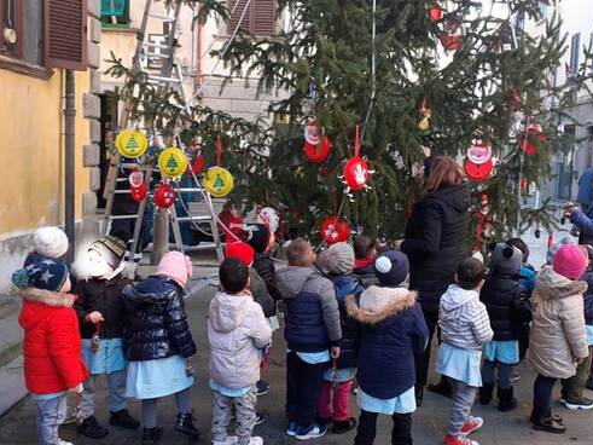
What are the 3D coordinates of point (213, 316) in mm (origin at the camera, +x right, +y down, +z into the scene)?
(-504, 566, 4370)

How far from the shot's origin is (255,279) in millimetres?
5162

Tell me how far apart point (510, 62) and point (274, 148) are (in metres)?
2.13

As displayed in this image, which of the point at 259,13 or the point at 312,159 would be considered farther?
the point at 259,13

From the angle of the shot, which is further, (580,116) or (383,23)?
(580,116)

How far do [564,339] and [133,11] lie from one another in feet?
45.4

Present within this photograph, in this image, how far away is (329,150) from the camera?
5.56 metres

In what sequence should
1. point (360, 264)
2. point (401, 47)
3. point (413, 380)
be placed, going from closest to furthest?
point (413, 380) < point (360, 264) < point (401, 47)

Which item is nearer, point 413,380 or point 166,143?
point 413,380

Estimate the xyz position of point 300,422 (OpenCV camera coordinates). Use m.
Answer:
(0.02, 1.32, 4.79)

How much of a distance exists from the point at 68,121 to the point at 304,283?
220 inches

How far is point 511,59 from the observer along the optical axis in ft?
19.7

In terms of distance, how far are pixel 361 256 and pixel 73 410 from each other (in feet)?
7.57

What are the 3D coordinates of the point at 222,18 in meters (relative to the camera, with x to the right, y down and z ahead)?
(-0.70, -1.94, 6.89)

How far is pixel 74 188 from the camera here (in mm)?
9330

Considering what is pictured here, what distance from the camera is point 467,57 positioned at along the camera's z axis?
20.6 feet

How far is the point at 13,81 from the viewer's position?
313 inches

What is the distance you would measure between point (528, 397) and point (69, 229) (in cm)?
602

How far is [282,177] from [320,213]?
530 millimetres

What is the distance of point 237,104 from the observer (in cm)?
1465

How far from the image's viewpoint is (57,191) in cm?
915

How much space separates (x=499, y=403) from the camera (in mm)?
5421

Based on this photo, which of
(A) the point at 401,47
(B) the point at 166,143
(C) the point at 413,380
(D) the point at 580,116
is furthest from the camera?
(D) the point at 580,116
